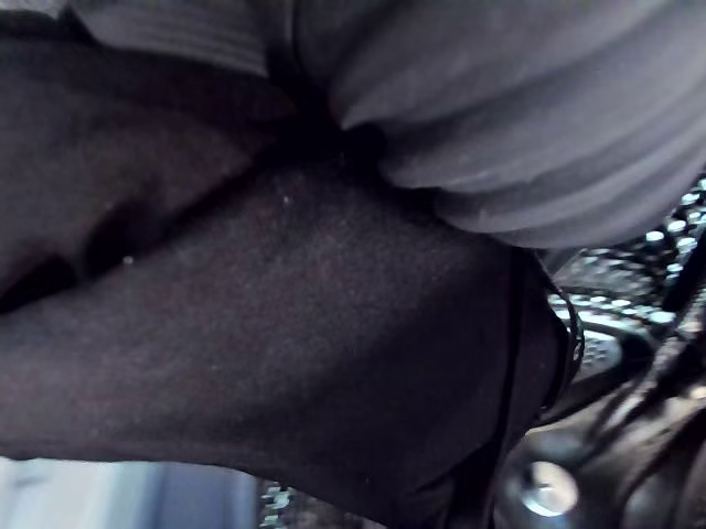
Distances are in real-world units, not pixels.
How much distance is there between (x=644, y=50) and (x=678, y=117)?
15mm

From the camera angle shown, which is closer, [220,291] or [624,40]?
[624,40]

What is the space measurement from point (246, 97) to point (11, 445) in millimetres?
74

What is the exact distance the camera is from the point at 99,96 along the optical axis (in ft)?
0.19

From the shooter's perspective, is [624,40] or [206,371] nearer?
[624,40]

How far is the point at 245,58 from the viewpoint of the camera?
0.06m

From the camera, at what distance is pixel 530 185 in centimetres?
6.3

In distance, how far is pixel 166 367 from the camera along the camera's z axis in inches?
2.49

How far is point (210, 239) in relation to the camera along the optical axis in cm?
6.3

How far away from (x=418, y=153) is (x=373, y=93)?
0.01 meters

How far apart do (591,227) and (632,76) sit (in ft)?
0.10

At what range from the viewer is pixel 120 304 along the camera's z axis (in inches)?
2.38

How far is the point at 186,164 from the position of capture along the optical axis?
0.06m

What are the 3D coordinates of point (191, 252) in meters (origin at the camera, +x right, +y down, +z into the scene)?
(-0.032, -0.004, 0.063)

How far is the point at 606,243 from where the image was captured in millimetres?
71

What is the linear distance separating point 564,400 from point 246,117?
213mm

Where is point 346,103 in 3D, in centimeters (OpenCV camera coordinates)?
(-0.3, -3.1, 6.1)

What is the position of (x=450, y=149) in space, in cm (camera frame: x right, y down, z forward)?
(1.6, -2.2, 5.9)

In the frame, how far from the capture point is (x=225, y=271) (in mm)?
65

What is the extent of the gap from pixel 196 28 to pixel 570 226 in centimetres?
7.9
